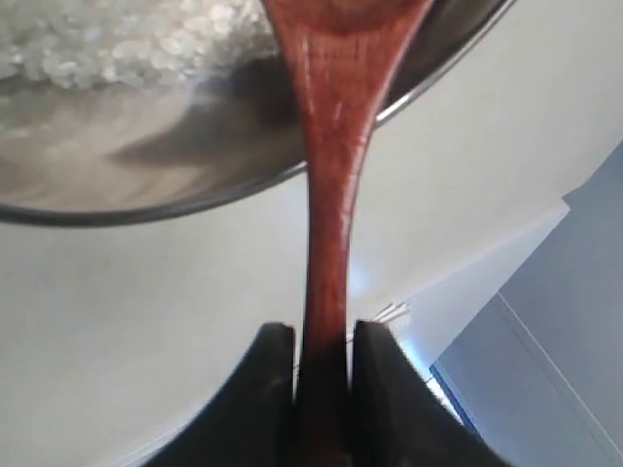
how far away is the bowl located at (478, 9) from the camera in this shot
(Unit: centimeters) Estimated at 12.3 cm.
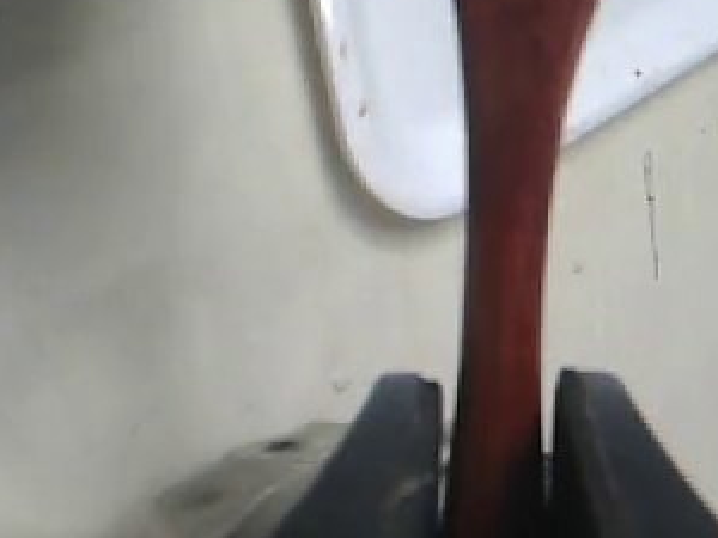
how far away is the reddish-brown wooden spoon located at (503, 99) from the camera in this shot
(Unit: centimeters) Estimated at 9.7 cm.
